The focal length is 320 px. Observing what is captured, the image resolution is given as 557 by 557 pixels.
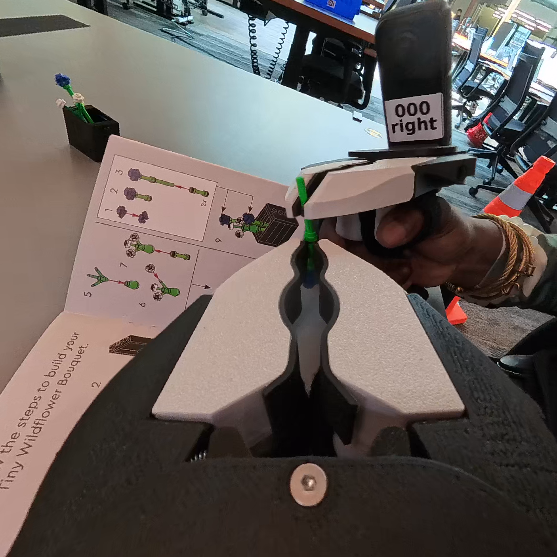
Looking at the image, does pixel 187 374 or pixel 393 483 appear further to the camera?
pixel 187 374

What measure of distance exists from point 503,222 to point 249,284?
22.1 cm

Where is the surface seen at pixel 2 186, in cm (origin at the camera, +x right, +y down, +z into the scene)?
(-19.2, -6.6, 24.7)

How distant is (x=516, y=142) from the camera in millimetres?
2197

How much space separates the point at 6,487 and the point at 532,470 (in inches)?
6.80

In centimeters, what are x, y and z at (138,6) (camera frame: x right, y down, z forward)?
(-143.9, -289.5, 345.6)

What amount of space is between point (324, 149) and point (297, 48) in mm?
1435

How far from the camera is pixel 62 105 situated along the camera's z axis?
0.28m

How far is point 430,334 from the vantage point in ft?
0.26

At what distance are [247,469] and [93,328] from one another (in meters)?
0.16

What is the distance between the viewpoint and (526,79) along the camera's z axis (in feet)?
7.29

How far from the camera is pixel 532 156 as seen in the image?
6.635 feet

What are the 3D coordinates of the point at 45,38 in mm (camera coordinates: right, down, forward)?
(-308, -326, 457)

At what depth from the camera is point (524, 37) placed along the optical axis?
417.8 centimetres

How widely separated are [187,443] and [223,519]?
0.66 inches

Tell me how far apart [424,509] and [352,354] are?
0.109ft

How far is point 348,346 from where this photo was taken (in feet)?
0.25

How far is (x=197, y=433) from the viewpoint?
6.4cm

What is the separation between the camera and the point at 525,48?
2.28 meters
